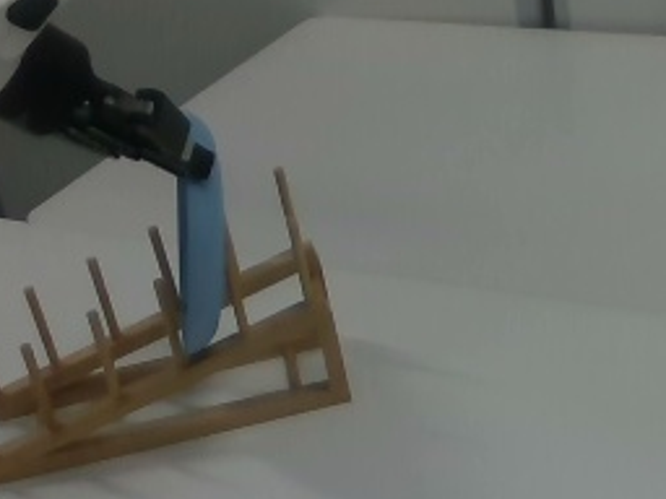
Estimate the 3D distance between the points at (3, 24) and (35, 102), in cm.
6.5
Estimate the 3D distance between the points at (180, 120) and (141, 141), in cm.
3.3
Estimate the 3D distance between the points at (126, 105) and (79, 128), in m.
0.058
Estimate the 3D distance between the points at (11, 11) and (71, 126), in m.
0.128
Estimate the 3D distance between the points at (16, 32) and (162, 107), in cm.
11.6
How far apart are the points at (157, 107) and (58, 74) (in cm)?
7.0
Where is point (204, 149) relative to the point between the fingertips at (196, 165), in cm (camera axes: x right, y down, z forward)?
1.1, -0.8, -2.8
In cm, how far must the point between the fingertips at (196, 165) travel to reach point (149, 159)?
3.6
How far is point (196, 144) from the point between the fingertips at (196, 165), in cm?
3.6
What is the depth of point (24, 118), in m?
1.077
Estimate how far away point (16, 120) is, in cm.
108.1
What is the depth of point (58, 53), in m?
1.068
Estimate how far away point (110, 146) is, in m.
1.159
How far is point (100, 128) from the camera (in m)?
1.115
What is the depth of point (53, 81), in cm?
106.7
